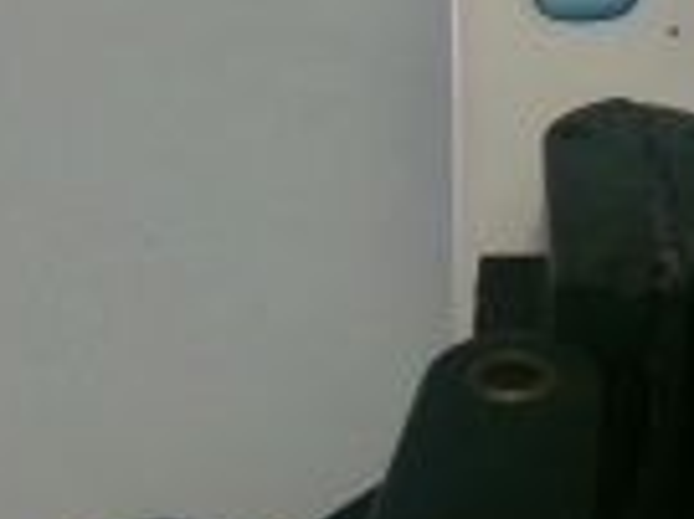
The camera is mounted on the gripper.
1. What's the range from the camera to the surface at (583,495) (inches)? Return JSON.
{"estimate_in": 2.5}
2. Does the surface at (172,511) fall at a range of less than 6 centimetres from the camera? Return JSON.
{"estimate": false}
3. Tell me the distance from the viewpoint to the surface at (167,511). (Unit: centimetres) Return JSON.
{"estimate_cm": 14.2}
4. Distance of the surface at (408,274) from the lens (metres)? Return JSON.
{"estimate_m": 0.146}
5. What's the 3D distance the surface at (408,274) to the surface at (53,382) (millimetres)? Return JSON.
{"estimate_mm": 46}
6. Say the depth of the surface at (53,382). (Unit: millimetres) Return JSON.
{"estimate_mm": 150}
